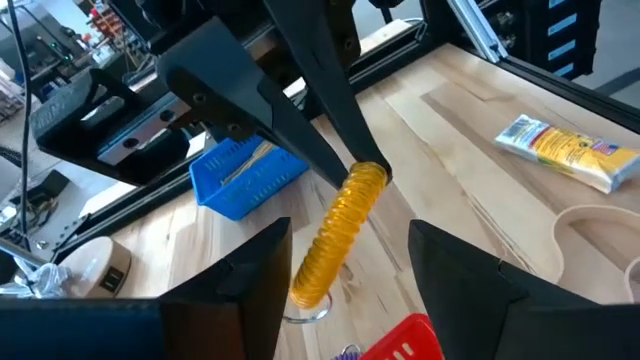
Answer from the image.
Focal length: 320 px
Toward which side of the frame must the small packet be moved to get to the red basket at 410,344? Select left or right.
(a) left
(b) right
(a) left
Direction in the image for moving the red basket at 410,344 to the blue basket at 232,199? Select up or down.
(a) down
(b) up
(b) up
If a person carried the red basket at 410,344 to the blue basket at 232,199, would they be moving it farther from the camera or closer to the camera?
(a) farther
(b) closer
(a) farther
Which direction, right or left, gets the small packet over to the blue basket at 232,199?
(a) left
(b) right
(a) left
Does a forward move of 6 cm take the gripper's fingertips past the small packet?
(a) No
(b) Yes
(a) No
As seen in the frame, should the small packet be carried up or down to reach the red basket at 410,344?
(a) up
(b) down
(b) down
